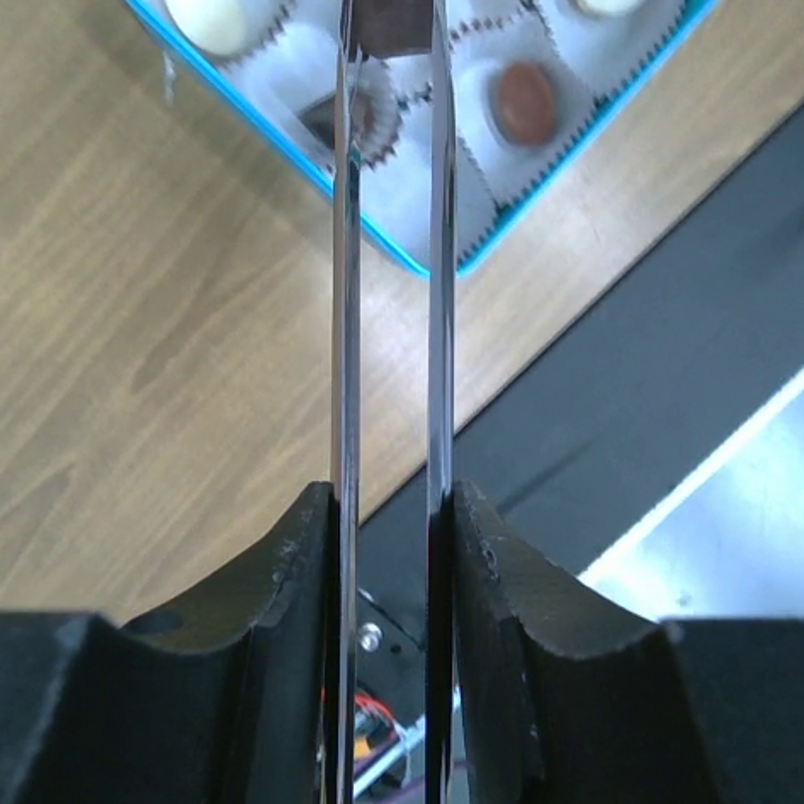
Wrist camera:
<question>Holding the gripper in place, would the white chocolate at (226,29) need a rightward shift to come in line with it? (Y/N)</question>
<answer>Y</answer>
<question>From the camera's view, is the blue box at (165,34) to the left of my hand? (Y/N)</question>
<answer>Y</answer>
